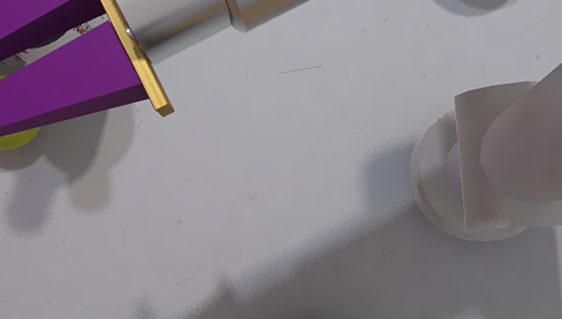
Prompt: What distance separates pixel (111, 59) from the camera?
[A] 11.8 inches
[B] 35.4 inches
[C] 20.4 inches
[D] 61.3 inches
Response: A

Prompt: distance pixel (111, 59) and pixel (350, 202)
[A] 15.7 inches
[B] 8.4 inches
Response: A

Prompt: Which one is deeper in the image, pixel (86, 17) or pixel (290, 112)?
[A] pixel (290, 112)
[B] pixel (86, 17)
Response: A

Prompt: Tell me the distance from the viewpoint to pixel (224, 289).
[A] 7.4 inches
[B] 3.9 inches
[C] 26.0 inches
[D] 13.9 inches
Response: C

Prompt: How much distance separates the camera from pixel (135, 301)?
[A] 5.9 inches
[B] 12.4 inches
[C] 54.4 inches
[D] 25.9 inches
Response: D

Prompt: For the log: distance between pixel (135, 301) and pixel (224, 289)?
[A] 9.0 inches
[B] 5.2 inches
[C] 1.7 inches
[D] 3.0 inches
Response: D

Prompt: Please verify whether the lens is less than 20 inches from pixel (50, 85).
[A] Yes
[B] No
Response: A

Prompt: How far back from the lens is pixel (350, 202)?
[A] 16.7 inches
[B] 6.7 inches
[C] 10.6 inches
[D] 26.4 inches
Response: D

